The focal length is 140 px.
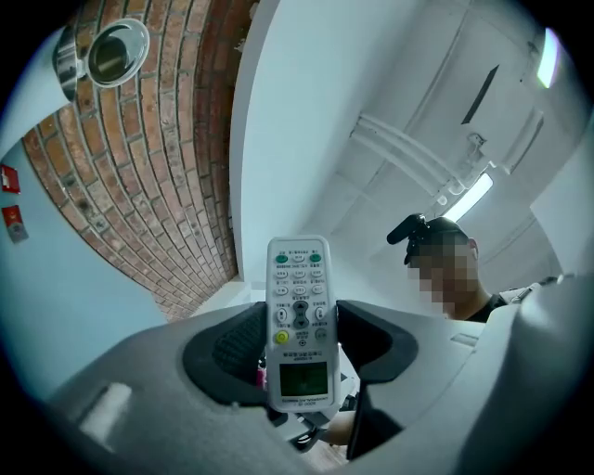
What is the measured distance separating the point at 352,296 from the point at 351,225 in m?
1.25

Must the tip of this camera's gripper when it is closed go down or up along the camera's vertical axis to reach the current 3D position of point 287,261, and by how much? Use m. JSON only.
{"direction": "up", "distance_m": 0.034}

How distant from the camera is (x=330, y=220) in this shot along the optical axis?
8.527 ft

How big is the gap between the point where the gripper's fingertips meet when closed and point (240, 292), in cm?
168.4

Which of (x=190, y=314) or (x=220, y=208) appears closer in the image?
(x=220, y=208)

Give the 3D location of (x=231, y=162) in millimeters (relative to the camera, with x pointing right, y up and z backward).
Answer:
(-299, 313, -546)

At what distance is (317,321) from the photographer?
80 mm

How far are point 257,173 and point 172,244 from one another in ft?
1.88

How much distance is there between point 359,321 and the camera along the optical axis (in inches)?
2.47

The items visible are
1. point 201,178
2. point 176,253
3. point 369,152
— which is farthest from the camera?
point 369,152

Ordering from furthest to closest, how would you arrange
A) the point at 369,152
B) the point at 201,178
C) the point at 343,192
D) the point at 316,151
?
the point at 343,192, the point at 369,152, the point at 316,151, the point at 201,178

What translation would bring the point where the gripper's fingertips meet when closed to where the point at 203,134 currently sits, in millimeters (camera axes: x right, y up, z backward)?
(-366, 427, -288)

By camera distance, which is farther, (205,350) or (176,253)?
(176,253)

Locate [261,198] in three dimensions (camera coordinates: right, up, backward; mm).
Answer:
(-230, 210, -822)

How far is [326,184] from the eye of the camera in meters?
1.98

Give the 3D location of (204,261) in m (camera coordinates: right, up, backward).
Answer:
(-0.690, -0.204, -0.899)

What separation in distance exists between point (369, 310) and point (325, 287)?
32 mm

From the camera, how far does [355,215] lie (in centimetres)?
237.1

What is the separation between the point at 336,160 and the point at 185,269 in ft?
6.31

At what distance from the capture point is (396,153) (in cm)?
127.2

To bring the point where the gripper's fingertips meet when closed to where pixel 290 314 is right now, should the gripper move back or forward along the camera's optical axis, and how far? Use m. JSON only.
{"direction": "back", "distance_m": 0.028}

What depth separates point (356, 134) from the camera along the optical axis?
1376 mm

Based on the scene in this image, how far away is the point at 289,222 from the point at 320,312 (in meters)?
1.57

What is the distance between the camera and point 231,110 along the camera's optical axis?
0.41 meters

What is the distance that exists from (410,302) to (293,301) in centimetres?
331.1

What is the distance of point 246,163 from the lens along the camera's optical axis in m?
0.54
